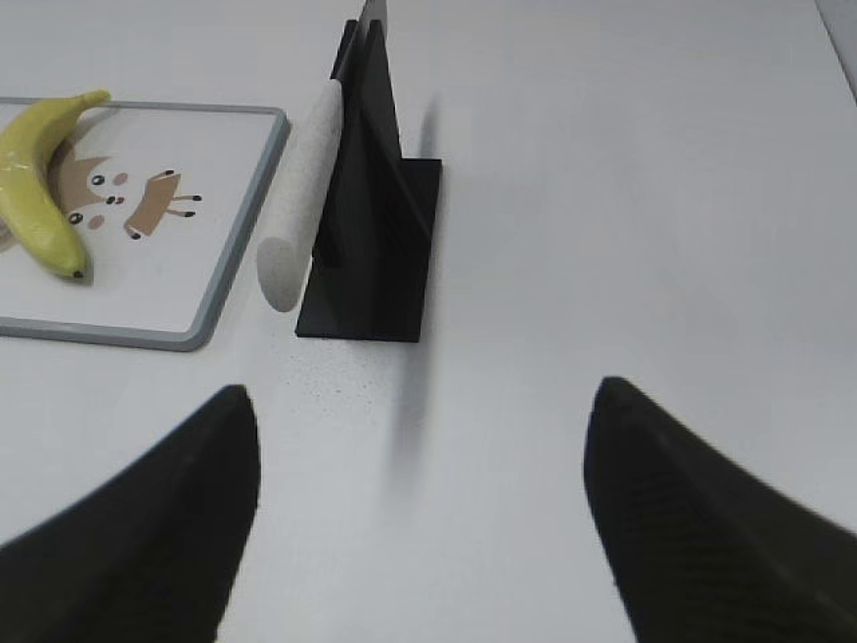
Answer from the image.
1. How far away from the fingertips is the board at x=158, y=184?
A. 43.8 centimetres
B. 21.2 centimetres
A
